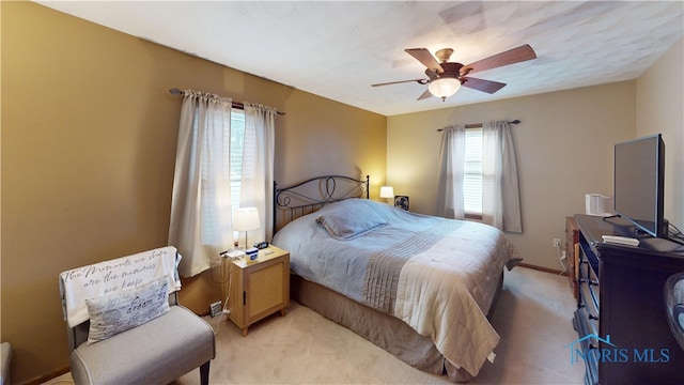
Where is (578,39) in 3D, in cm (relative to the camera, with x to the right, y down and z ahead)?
(186, -120, 204)

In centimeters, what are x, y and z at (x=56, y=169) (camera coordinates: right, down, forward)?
(-190, -15, 173)

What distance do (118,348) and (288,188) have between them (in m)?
2.08

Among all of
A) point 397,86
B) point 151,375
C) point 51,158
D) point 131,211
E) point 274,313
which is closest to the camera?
point 151,375

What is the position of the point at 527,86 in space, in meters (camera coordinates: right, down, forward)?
(2.28, -1.31, 3.20)

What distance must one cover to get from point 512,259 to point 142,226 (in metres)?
3.65

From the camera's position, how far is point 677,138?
2.02 m

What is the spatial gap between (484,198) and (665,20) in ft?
8.28

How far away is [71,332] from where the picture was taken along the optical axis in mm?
1520

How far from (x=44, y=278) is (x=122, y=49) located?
1695 millimetres

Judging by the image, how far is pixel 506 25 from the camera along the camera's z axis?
1831 millimetres

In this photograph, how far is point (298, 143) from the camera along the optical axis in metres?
3.33

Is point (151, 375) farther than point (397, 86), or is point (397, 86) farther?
point (397, 86)

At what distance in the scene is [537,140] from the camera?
360 cm

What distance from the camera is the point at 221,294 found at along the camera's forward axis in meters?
2.60

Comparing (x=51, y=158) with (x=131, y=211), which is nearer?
(x=51, y=158)

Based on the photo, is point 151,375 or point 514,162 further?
point 514,162

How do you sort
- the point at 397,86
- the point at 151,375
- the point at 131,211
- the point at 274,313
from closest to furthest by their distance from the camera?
1. the point at 151,375
2. the point at 131,211
3. the point at 274,313
4. the point at 397,86

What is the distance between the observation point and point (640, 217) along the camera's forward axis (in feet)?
5.41

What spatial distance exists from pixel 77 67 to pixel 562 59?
13.0 ft

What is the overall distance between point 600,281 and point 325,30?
2.36m

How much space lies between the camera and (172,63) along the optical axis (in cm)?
222

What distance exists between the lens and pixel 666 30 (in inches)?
75.3
